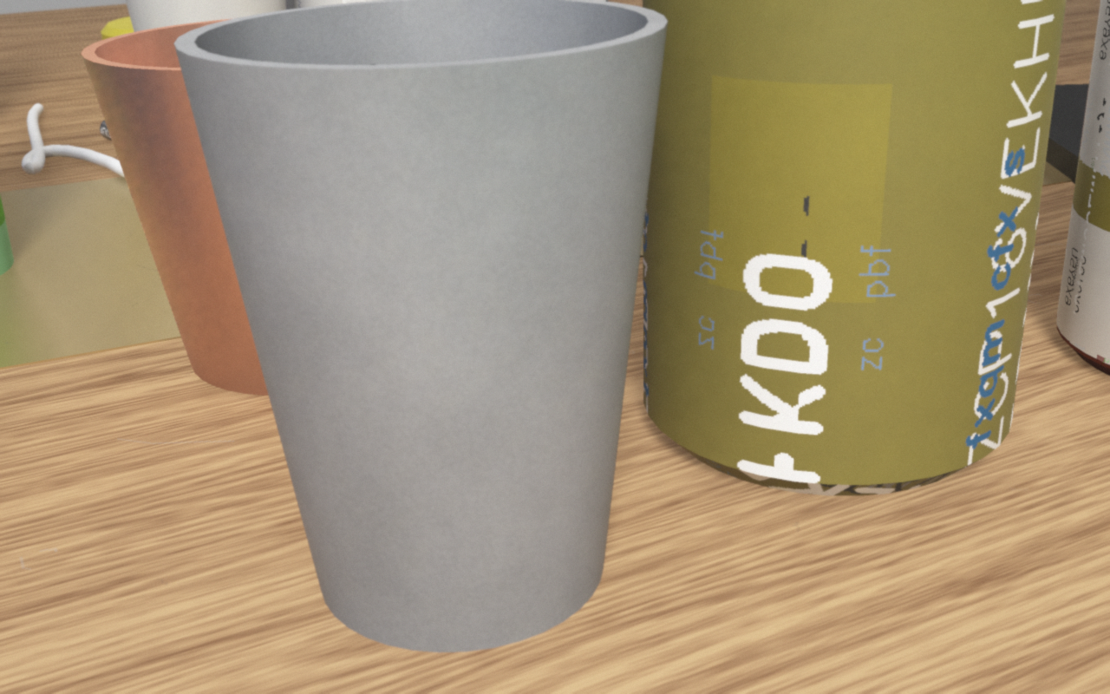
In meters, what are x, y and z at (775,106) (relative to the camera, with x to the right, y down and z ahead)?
(0.040, -0.044, 0.220)

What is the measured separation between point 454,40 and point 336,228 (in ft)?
0.235

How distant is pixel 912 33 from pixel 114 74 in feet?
0.565

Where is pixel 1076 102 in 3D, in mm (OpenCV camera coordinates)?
(238, -111, 551)

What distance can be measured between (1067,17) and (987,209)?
2.383 feet

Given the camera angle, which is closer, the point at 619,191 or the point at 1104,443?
the point at 619,191

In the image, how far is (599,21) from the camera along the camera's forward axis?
0.213 metres

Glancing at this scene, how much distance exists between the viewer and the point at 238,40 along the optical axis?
205mm

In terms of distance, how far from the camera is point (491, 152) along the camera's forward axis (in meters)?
0.165

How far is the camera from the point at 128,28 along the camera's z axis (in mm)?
702

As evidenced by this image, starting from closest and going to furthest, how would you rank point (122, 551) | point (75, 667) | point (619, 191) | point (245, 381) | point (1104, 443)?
point (619, 191)
point (75, 667)
point (122, 551)
point (1104, 443)
point (245, 381)

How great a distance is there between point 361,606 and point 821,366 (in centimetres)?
9.9

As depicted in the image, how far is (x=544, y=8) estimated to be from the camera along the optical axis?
22.1 centimetres

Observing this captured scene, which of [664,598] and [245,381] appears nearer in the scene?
[664,598]

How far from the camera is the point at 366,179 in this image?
16.6 centimetres

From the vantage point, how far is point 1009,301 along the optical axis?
0.242 m

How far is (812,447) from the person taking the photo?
0.795 ft
